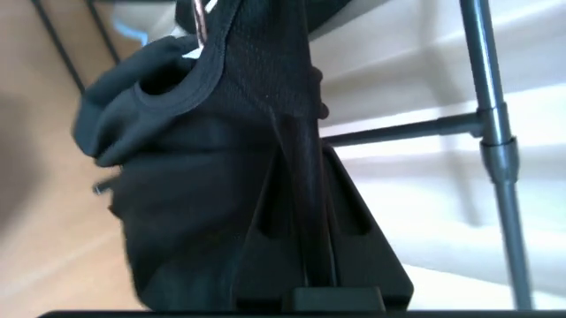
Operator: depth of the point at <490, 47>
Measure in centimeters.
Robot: The point at <490, 47> sits about 32.0 cm away.
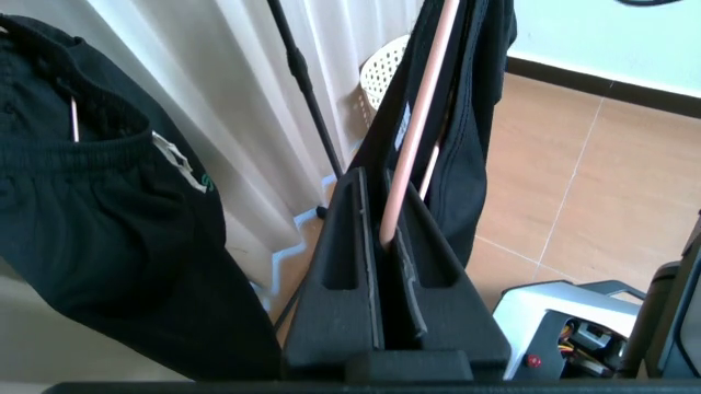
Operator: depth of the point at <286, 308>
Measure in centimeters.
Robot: The point at <286, 308> sits about 129.0 cm away.
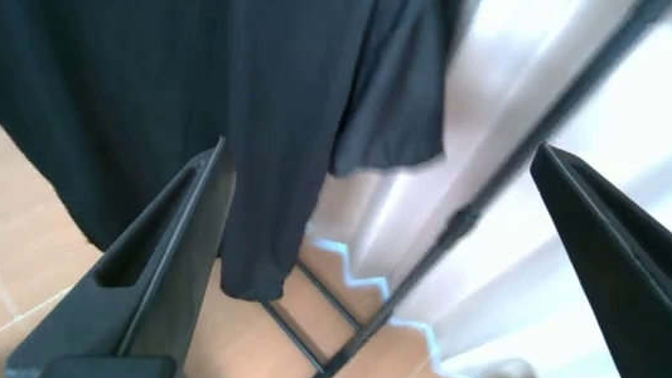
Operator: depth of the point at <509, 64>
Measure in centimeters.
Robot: The point at <509, 64> sits about 63.4 cm away.
